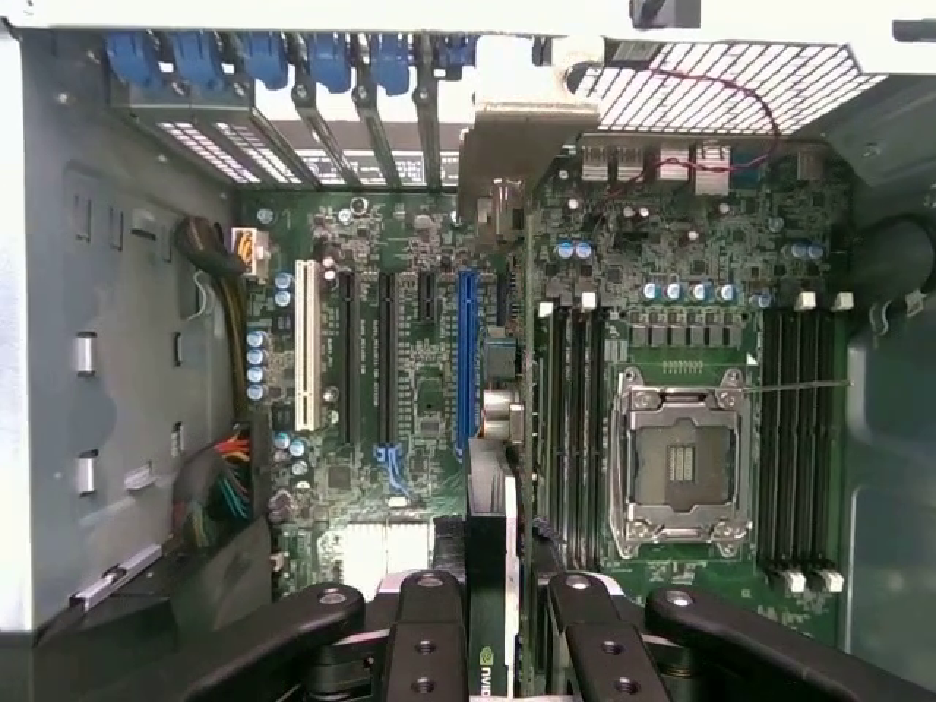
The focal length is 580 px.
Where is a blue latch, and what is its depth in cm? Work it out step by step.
Location: (329, 63)
Edge pixels: (311, 64), (350, 61)
Span in the image = sqrt((350 - 311)^2 + (64 - 61)^2) = 39 px
Actual span ≈ 1.2 cm
Depth = focal length * actual span / span in the image = 580 * 1.2 / 39 = 17.8 cm
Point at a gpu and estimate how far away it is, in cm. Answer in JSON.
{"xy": [489, 562], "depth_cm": 12.3}
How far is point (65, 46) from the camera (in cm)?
16.8
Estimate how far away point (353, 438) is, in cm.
29.8
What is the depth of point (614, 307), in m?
0.303
